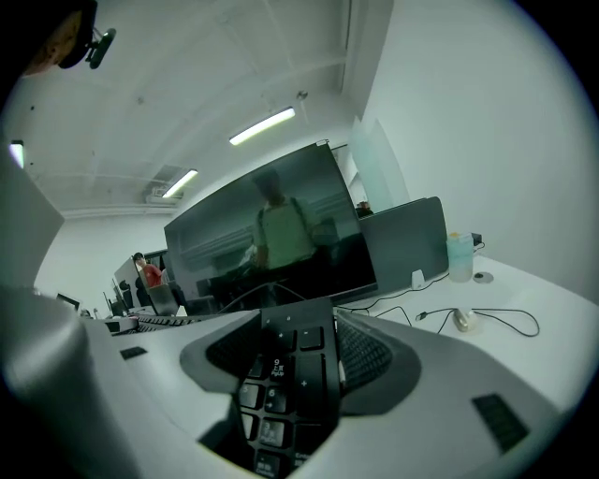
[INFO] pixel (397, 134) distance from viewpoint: 4.1 feet
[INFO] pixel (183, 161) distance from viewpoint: 8.7 feet
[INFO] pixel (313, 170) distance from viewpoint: 1.0 feet
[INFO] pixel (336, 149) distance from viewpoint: 8.3 feet
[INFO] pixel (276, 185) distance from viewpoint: 1.0 feet
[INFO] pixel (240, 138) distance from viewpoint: 6.6 feet
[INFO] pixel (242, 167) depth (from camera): 9.2 feet
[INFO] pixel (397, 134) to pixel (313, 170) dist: 6.1 feet
